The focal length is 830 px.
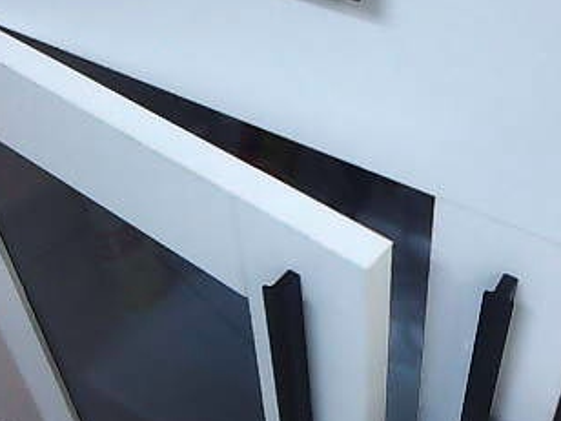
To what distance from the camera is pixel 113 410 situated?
74.3 centimetres

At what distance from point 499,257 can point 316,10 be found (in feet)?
0.409

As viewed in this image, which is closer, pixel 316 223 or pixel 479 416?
pixel 316 223

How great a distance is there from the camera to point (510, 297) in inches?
13.11

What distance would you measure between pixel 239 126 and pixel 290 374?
118 millimetres

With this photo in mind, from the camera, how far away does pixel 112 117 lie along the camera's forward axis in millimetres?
392

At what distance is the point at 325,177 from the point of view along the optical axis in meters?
0.364

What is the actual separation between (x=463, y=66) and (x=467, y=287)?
0.114 metres

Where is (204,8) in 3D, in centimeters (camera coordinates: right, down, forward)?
(-3.1, -8.2, 33.6)

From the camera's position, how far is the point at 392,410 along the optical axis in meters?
0.465

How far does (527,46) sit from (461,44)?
2.4 centimetres

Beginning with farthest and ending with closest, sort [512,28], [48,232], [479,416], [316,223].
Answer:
1. [48,232]
2. [479,416]
3. [316,223]
4. [512,28]

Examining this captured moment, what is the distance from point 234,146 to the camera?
387 mm

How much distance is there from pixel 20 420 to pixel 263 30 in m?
1.146

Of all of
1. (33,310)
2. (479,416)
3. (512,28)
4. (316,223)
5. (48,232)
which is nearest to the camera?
(512,28)

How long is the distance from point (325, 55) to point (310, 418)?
200 mm

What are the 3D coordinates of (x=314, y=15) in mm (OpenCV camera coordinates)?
(12, -72, 304)

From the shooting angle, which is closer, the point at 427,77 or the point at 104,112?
the point at 427,77

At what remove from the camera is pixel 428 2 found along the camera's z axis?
0.271 meters

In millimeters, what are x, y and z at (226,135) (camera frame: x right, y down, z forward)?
(-25, -35, 384)

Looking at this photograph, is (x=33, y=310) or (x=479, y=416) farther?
(x=33, y=310)

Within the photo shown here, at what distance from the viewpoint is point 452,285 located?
362 mm

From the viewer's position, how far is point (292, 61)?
0.326 m
